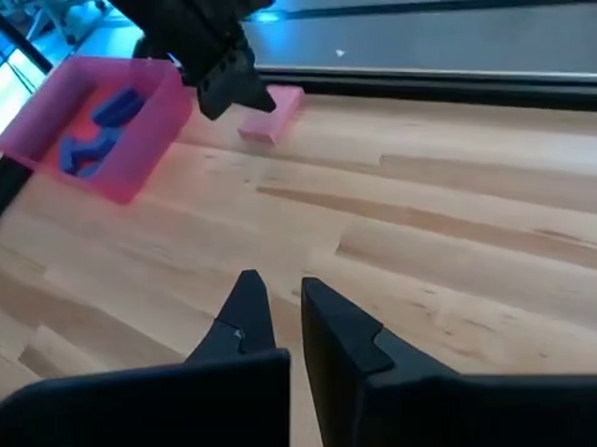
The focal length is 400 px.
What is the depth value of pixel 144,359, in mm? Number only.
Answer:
371
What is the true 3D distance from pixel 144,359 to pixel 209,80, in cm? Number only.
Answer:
26.1
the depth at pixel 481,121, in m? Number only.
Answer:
0.382
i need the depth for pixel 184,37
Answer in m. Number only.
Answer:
0.342
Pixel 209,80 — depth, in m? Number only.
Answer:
0.331
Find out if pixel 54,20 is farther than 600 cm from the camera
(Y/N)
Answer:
N
